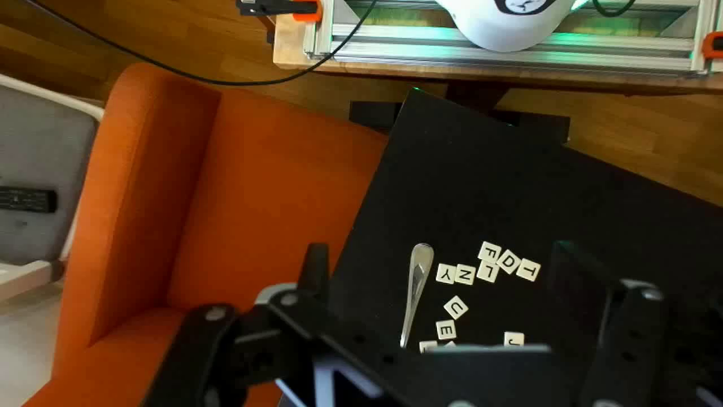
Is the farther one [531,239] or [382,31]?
[382,31]

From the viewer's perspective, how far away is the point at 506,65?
50.5cm

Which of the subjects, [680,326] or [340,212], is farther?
[340,212]

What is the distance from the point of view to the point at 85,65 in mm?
1287

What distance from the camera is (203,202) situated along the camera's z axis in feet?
3.10

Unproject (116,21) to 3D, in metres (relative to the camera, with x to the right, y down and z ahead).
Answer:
(-0.754, -0.562, 1.263)

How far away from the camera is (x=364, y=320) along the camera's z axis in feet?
1.48

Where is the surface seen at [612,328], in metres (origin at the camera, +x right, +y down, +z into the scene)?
(0.057, 0.028, 0.095)

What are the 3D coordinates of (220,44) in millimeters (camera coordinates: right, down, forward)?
(-421, -472, 1213)

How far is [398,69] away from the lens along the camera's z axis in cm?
52.9

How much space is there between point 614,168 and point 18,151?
127.7 cm

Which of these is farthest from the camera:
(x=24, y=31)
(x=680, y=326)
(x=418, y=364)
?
(x=24, y=31)

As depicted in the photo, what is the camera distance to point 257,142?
2.997 feet

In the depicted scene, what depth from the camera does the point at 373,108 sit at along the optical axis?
1.12 metres

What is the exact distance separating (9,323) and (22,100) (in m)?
0.56

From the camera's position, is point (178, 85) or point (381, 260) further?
point (178, 85)

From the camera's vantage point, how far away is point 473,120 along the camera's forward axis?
1.356 feet

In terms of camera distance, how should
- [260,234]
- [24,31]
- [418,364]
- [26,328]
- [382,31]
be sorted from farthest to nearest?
[24,31], [26,328], [260,234], [382,31], [418,364]

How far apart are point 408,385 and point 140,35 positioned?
4.820 feet

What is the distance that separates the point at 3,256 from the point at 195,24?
80.2 cm

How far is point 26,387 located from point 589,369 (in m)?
1.14

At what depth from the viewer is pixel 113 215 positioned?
2.623 ft

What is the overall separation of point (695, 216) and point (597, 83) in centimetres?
20.8
